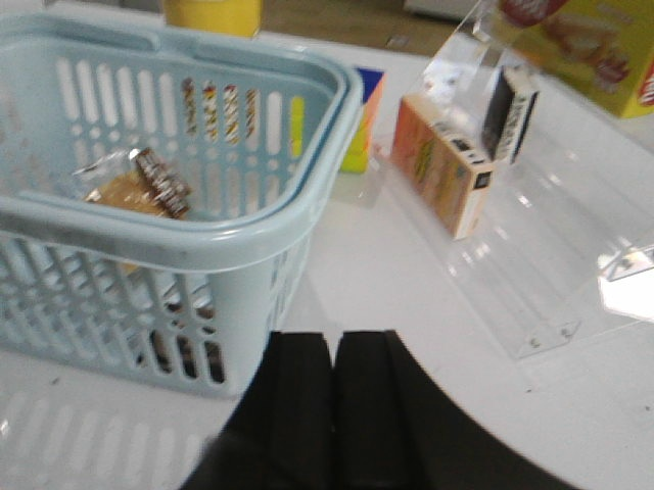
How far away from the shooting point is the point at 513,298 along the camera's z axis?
18.17 inches

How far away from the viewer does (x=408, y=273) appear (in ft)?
1.57

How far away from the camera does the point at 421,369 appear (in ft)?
0.31

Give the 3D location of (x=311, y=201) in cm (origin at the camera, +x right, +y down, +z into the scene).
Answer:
(-0.6, -1.6, 25.5)

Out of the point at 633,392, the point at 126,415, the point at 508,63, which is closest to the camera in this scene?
the point at 126,415

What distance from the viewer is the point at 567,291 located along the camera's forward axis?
0.47 metres

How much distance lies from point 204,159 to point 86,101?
0.12m

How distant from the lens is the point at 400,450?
0.08 m

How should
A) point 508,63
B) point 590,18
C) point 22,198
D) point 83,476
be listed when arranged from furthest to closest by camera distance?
point 508,63 → point 590,18 → point 83,476 → point 22,198

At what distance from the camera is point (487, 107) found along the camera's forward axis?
1.748ft

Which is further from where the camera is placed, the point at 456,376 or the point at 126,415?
the point at 456,376

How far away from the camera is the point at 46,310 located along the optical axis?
344 mm

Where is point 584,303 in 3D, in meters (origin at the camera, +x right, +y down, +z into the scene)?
(0.236, 0.064, 0.460)

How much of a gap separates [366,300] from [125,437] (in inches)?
8.58

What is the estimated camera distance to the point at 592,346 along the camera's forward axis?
0.42 meters

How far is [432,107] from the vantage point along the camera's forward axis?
54.5 centimetres

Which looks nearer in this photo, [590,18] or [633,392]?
[633,392]

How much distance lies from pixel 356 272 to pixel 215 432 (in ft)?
0.63

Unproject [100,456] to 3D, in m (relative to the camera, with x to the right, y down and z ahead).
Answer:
(-0.148, 0.149, 0.338)

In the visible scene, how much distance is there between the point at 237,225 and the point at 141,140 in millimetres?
269

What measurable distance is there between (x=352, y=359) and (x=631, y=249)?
336 millimetres

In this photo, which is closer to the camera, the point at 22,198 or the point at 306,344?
the point at 306,344

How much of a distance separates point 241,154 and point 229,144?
0.53 inches
